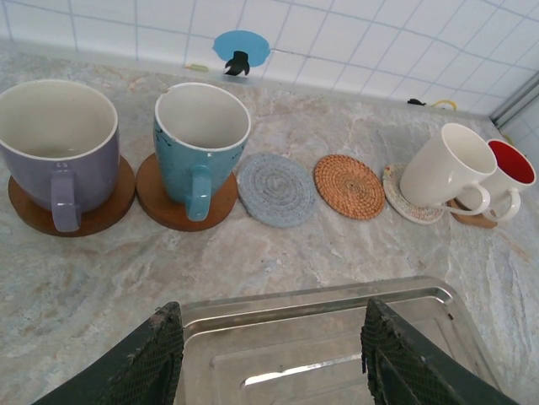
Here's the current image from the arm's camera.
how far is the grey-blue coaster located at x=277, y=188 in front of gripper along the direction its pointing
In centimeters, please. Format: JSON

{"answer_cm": 30.0}

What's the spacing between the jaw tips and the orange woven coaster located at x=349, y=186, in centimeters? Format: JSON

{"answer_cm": 37.7}

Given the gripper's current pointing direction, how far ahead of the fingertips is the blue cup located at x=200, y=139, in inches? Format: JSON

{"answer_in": 10.1}

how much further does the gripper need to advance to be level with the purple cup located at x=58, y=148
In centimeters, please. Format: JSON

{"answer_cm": 23.7}

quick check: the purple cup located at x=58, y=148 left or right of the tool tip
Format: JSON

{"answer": "left"}

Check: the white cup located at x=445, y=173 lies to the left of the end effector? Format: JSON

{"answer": false}

